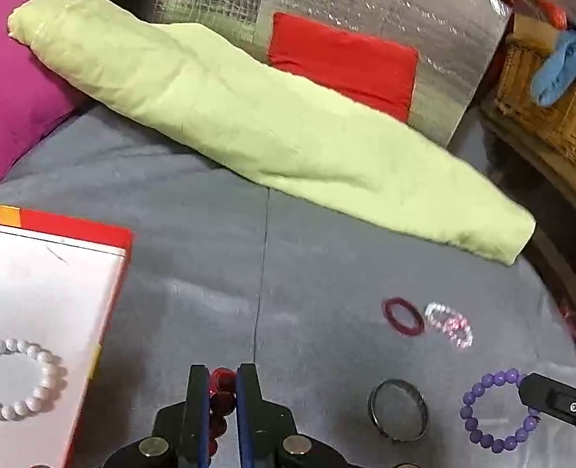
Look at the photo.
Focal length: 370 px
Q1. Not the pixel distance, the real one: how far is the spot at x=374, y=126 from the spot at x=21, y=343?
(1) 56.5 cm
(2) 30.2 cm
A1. 1

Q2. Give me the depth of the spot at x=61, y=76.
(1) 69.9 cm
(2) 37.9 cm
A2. 2

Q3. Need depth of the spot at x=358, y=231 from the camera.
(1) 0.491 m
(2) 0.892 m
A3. 1

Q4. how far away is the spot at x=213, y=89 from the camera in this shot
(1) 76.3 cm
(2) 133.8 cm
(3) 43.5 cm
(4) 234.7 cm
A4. 3

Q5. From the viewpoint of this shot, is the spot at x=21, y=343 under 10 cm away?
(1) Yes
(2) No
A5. 2

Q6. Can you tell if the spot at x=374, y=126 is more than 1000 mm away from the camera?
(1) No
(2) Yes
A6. 1

